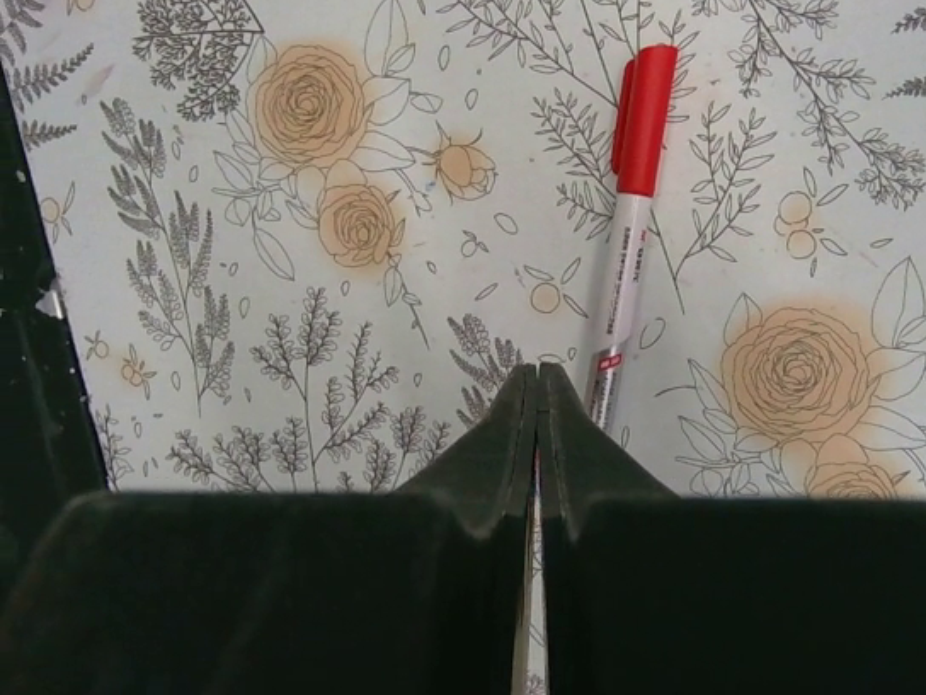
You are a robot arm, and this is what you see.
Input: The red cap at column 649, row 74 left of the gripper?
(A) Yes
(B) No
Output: B
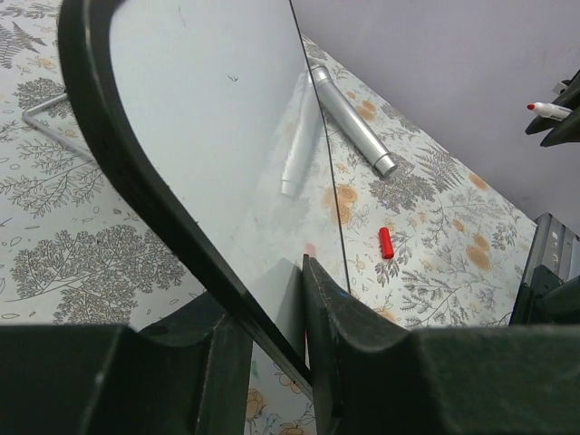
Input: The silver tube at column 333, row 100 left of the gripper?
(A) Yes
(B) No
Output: B
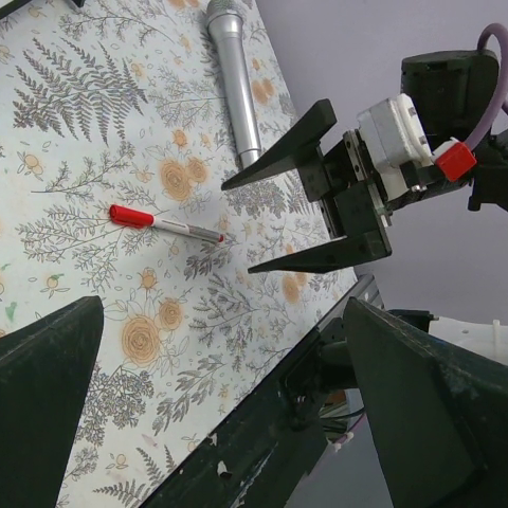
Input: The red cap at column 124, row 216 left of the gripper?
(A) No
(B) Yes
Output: B
